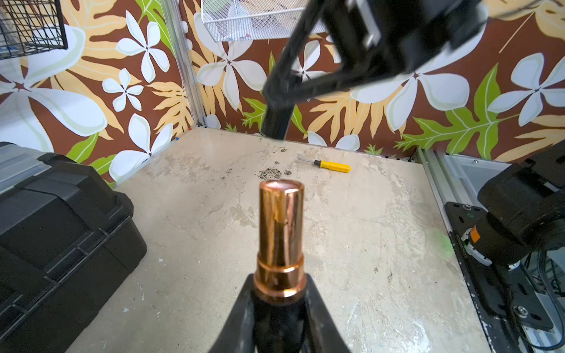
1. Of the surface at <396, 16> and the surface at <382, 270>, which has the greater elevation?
The surface at <396, 16>
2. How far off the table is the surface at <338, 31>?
304 mm
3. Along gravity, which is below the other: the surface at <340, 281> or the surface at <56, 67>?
The surface at <340, 281>
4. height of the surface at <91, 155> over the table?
66 mm
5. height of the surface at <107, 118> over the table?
121 mm
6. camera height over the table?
317 mm
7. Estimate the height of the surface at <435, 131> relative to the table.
60 mm
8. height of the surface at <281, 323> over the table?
234 mm
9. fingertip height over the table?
218 mm
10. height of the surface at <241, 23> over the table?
281 mm
